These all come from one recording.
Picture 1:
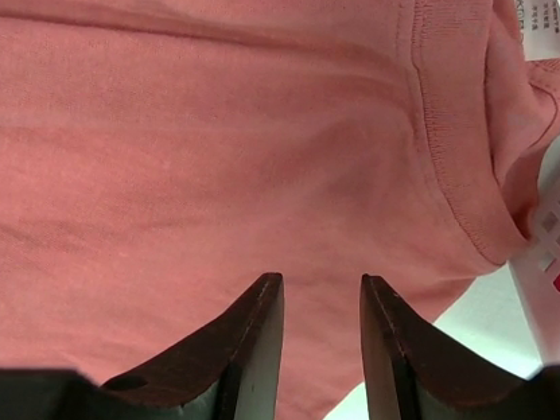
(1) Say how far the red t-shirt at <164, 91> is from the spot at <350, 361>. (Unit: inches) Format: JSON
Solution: {"estimate_in": 5.7}
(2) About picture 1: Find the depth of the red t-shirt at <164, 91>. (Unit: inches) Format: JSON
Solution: {"estimate_in": 6.4}
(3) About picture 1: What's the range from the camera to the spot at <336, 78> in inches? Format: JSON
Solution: {"estimate_in": 6.7}
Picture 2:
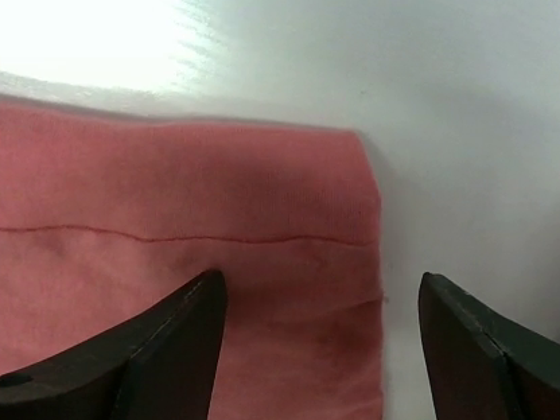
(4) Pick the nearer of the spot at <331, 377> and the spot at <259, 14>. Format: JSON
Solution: {"estimate": "spot at <259, 14>"}
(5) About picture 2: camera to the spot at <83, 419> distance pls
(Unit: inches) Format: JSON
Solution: {"estimate_in": 2.5}
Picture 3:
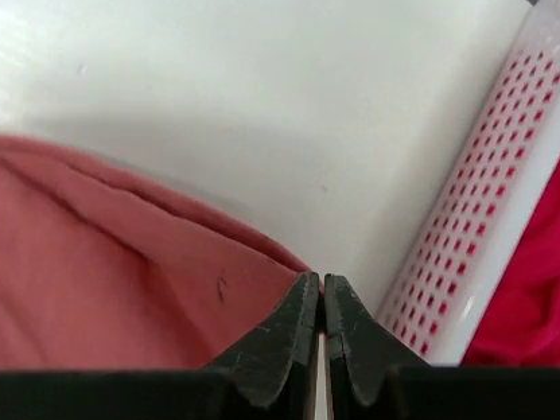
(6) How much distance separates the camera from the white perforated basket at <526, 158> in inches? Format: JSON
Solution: {"estimate_in": 8.9}
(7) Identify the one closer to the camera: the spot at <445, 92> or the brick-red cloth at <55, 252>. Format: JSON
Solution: {"estimate": "brick-red cloth at <55, 252>"}
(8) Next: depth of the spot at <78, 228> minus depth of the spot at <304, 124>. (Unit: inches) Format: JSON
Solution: {"estimate_in": -1.6}
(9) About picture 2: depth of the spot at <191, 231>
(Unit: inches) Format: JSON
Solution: {"estimate_in": 5.7}
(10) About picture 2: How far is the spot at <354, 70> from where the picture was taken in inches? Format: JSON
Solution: {"estimate_in": 5.3}
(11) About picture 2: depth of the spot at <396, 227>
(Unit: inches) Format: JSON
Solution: {"estimate_in": 6.0}
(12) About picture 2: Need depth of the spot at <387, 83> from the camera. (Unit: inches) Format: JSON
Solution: {"estimate_in": 5.4}
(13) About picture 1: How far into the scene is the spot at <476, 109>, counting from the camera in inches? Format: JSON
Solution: {"estimate_in": 6.8}
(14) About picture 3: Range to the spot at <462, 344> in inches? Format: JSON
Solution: {"estimate_in": 8.4}
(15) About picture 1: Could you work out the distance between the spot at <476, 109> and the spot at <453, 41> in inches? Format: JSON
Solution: {"estimate_in": 1.3}
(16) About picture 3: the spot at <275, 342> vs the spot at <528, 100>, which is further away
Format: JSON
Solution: {"estimate": "spot at <528, 100>"}
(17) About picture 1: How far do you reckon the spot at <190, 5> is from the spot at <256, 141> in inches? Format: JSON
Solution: {"estimate_in": 1.8}
